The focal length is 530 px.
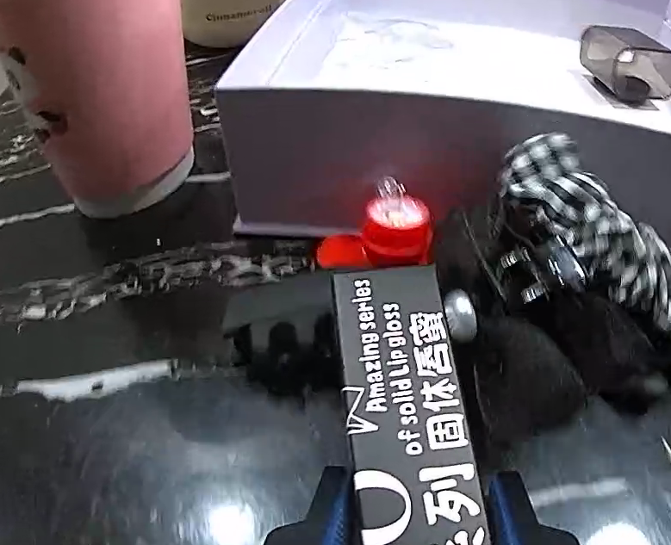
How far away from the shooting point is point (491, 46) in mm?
298

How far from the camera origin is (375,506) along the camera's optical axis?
9.4 centimetres

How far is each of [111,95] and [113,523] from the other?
0.136 m

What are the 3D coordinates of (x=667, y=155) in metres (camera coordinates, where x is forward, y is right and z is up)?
(0.137, 0.100, 0.040)

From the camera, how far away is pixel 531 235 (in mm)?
121

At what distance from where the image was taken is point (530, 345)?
0.113m

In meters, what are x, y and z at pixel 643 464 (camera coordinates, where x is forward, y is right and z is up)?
(0.121, 0.085, -0.052)

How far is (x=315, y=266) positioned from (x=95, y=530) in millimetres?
109

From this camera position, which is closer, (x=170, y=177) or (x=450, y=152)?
(x=450, y=152)

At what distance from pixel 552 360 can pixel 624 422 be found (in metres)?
0.045

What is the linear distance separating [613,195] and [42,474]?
7.76 inches

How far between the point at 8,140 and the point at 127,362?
215 mm

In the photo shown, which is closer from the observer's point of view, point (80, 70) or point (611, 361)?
point (611, 361)

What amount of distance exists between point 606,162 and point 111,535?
0.585 ft

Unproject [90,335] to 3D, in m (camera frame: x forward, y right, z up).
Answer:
(0.167, -0.085, -0.019)

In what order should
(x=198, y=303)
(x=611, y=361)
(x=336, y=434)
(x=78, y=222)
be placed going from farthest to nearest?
(x=78, y=222)
(x=198, y=303)
(x=336, y=434)
(x=611, y=361)

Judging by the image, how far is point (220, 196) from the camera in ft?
0.690

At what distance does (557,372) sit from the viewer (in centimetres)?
11.0

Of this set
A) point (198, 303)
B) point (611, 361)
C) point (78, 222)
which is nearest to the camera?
point (611, 361)

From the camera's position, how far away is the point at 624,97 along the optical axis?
249mm

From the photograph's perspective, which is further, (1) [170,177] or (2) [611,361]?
(1) [170,177]

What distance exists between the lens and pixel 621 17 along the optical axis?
0.290 meters

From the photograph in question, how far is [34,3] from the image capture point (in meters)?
0.130
